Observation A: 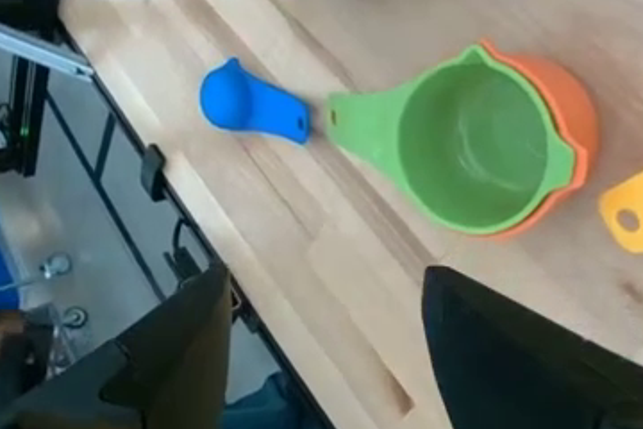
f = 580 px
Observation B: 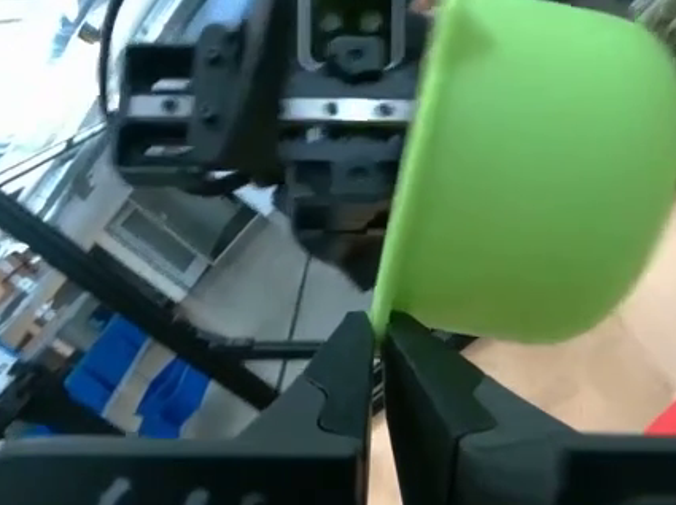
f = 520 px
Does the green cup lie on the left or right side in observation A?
right
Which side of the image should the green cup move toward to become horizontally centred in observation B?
left
